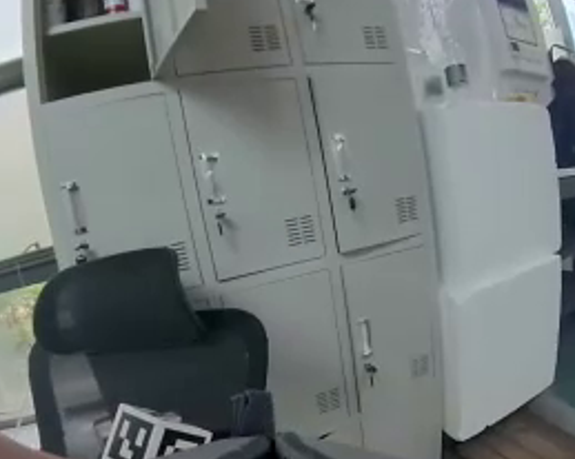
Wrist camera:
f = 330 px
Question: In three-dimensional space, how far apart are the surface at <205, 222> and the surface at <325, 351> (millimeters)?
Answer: 427

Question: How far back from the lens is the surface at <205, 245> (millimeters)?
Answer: 705

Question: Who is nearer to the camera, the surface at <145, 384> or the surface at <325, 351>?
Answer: surface at <145, 384>

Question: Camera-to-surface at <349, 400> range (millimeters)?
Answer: 825

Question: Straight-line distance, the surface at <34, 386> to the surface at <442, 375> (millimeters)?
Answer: 1089

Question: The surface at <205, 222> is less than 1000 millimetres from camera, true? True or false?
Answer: true

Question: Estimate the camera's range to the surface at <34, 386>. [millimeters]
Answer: 562

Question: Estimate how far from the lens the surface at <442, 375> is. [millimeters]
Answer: 917

